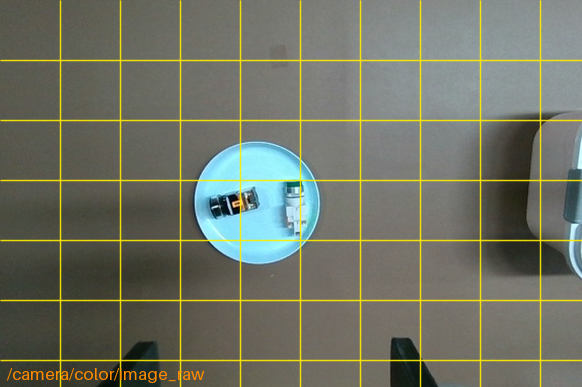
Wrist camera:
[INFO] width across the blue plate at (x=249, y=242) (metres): 0.19
